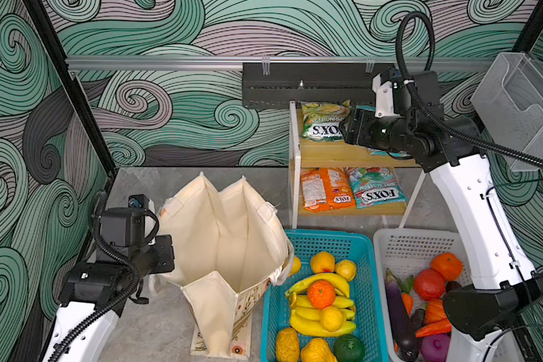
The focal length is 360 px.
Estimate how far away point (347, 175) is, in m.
0.963
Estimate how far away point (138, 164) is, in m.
1.268
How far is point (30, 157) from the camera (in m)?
0.865
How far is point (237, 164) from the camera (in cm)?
127.0
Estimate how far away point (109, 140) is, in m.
1.188
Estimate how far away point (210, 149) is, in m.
1.231
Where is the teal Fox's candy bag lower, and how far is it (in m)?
(374, 187), 0.928 m
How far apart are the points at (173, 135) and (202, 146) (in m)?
0.101
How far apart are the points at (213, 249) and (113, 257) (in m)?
0.484
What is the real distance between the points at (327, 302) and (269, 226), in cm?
23.7
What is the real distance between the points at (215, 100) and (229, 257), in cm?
46.6
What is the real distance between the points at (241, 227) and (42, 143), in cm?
54.7
